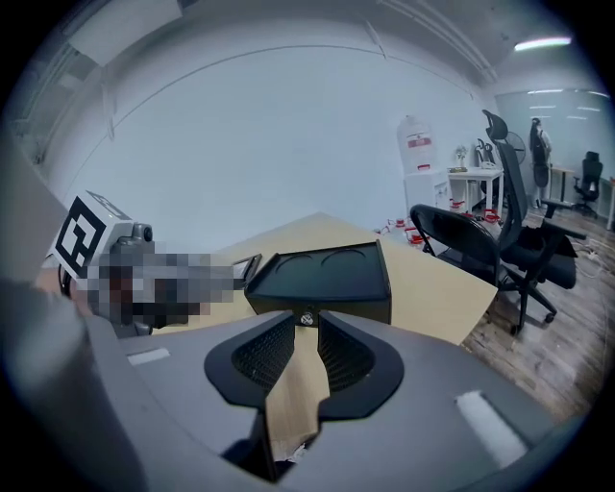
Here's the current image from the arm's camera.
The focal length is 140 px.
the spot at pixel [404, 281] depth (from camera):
248 mm
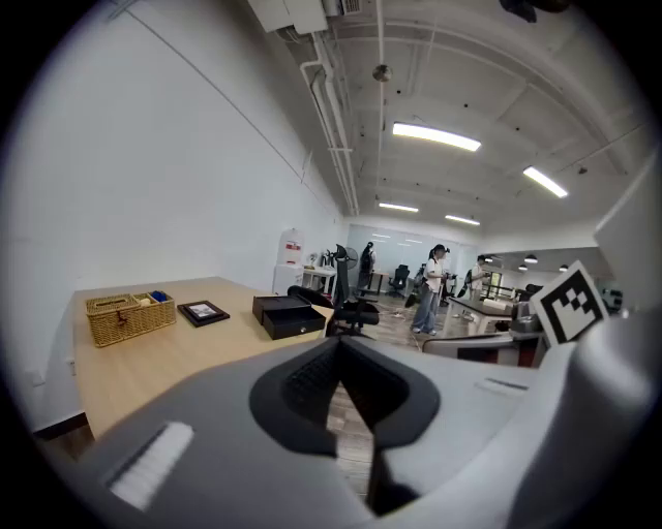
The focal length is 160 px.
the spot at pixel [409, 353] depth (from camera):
71 mm
